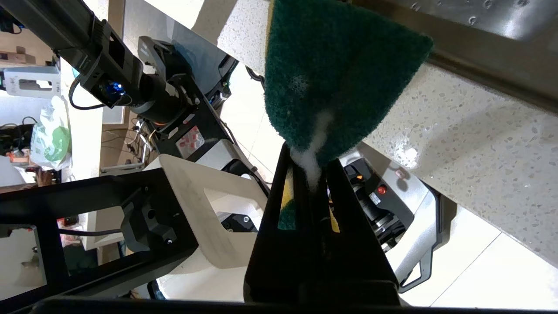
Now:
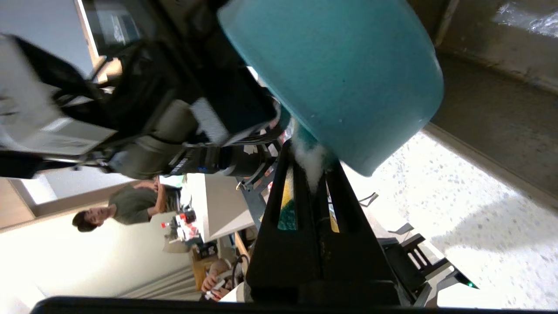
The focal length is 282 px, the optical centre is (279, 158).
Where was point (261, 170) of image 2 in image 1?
[179, 117]
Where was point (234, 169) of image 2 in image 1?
[150, 108]
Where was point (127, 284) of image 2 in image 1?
out of view
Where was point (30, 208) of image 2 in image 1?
out of view
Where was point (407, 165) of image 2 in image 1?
hidden
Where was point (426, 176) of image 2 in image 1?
hidden
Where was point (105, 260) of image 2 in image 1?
out of view
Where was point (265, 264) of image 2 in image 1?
on the gripper
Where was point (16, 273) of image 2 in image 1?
out of view
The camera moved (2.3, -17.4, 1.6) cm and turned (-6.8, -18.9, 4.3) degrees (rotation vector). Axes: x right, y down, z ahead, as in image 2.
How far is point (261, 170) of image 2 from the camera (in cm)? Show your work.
Same point in image 1: (179, 117)
Lens distortion: small
With the camera's turn undone = (179, 117) rotated by (6.8, 18.9, -4.3) degrees = (271, 89)
Parallax in y = 89 - 170 = -81 px
Pixels from centre = 89 - 158 = -69 px
Depth = (focal length · move down - pixels from centre · move ahead) / parallax = (282 · (-17.4) - (-69) · 1.6) / (-81) = (-4906.8 - (-110.4)) / (-81) = -4796.4 / (-81) = 59.2 cm
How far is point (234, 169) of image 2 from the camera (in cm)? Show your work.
Same point in image 1: (150, 108)
Lens distortion: small
With the camera's turn undone = (150, 108) rotated by (6.8, 18.9, -4.3) degrees = (245, 84)
Parallax in y = 84 - 169 = -85 px
Pixels from centre = 84 - 158 = -74 px
Depth = (focal length · move down - pixels from centre · move ahead) / parallax = (282 · (-17.4) - (-74) · 1.6) / (-85) = (-4906.8 - (-118.4)) / (-85) = -4788.4 / (-85) = 56.3 cm
